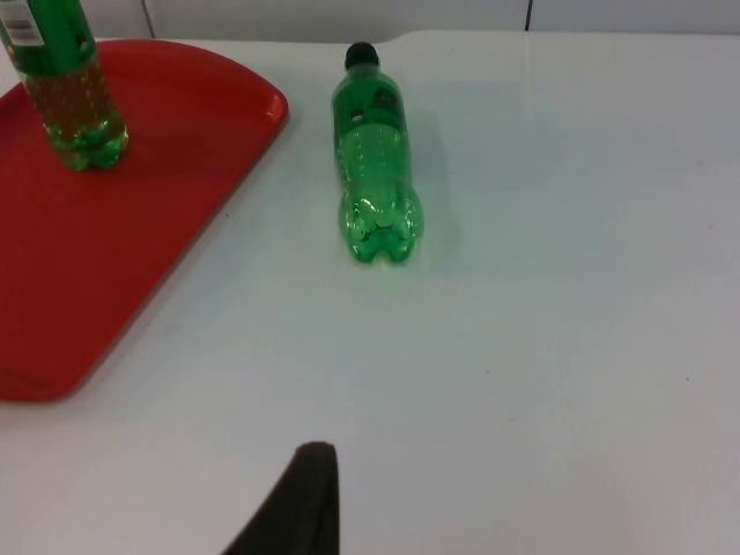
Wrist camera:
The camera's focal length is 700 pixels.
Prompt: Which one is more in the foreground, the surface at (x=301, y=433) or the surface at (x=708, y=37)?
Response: the surface at (x=301, y=433)

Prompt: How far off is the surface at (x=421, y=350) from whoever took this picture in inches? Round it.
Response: approx. 18 inches

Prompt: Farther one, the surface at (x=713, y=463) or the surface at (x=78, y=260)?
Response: the surface at (x=78, y=260)

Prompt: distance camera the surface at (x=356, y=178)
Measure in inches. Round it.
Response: approx. 20 inches

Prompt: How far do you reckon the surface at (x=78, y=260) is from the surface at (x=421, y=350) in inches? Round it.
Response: approx. 10 inches

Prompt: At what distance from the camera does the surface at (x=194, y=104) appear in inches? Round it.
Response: approx. 26 inches

